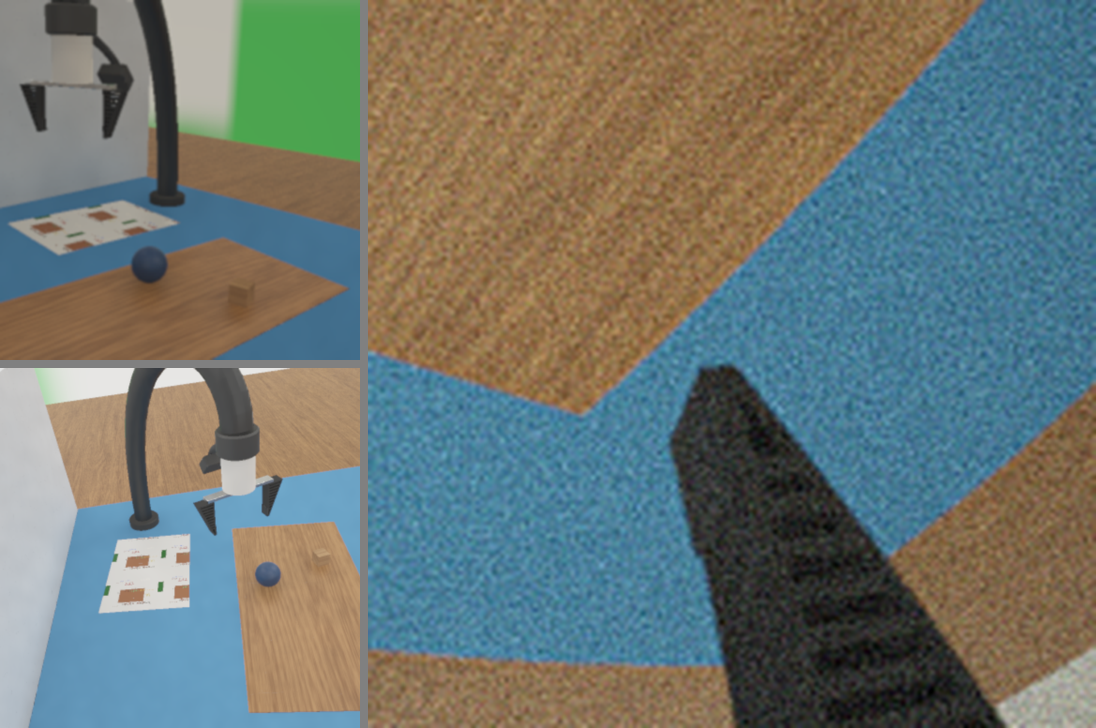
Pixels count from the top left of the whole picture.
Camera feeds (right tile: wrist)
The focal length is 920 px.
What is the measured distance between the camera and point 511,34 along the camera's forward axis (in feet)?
1.065

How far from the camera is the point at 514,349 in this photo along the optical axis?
46.7 cm

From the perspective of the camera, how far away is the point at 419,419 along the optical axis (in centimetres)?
49.4

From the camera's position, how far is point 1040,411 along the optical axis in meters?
0.711

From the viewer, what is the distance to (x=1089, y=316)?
625 millimetres

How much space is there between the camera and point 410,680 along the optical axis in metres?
2.458

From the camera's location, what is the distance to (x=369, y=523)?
56.9 cm
